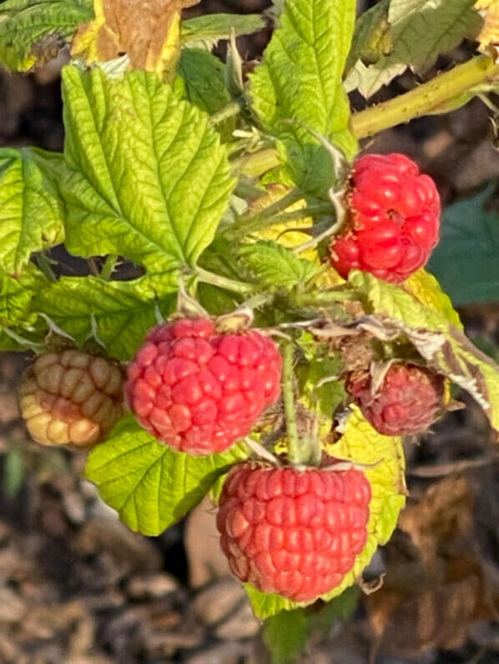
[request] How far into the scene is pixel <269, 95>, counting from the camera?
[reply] About 23.1 cm
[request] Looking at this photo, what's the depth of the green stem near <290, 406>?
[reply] About 21.9 cm
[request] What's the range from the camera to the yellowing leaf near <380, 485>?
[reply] About 25.9 cm
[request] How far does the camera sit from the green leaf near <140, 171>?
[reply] About 22.3 cm
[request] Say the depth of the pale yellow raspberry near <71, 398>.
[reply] About 23.4 cm
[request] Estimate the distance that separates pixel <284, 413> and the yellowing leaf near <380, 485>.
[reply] About 3.9 cm
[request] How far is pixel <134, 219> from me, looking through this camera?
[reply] About 22.4 cm
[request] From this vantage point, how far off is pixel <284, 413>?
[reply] About 22.5 cm
